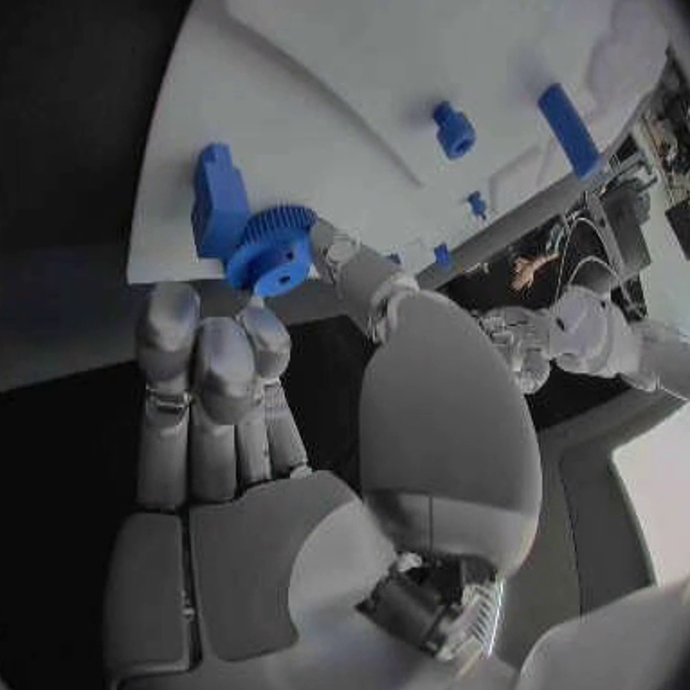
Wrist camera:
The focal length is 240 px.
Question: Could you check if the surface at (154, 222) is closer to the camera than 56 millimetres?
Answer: no

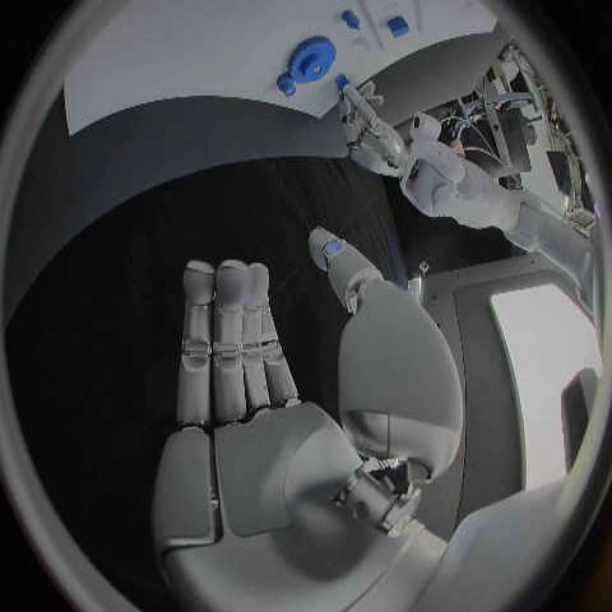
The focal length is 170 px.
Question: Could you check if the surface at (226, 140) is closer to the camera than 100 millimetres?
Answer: no

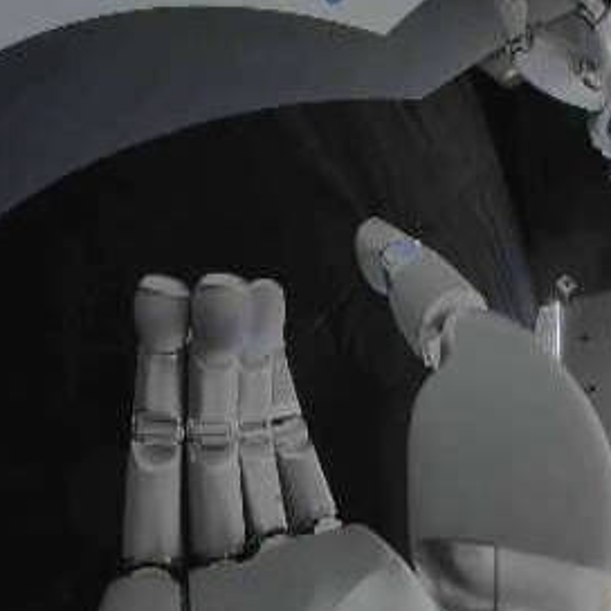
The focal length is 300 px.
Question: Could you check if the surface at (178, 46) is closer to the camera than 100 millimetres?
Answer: no

